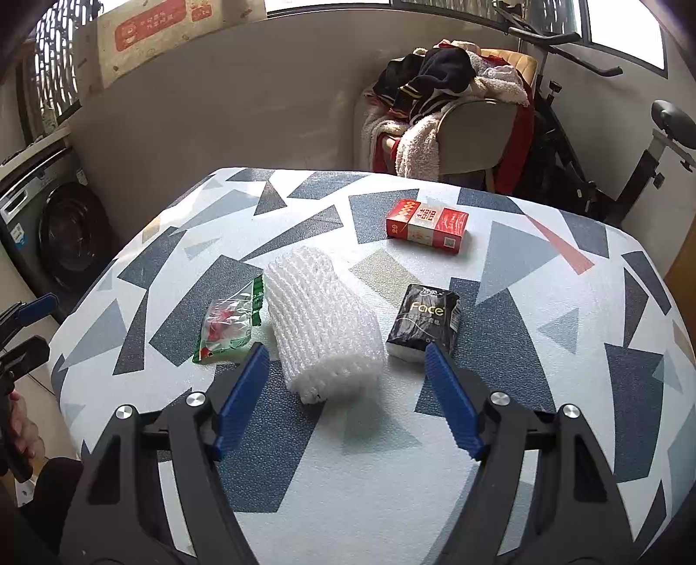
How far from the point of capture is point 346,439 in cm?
15.7

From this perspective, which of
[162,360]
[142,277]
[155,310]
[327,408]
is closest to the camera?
[327,408]

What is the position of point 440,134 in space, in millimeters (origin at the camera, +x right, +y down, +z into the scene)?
(238, -372, 592)

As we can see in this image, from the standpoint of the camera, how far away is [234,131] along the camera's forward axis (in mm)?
936

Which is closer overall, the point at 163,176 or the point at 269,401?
the point at 269,401

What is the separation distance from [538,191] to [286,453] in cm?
118.5

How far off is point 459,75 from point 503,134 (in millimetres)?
244

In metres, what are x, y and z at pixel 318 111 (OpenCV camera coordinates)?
(-0.126, -0.704, 0.966)

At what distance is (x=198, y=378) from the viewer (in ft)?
0.644

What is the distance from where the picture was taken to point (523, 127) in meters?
0.599

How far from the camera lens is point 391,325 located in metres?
0.222

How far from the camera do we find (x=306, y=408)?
0.176m

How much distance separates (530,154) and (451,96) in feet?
1.527

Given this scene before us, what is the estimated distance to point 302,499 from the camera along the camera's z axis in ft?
0.416

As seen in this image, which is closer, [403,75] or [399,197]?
[399,197]

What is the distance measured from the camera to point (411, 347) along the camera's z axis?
7.27 inches

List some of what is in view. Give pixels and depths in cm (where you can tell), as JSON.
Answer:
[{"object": "clear green-edged wrapper", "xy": [229, 326]}, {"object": "table", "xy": [566, 348], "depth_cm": 17.5}, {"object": "red box", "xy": [429, 225], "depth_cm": 28.0}, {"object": "black tissue pack", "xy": [424, 320], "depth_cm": 19.6}, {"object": "white foam net sleeve", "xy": [322, 330]}, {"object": "washing machine", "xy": [57, 226]}]

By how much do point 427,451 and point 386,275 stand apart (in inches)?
6.63
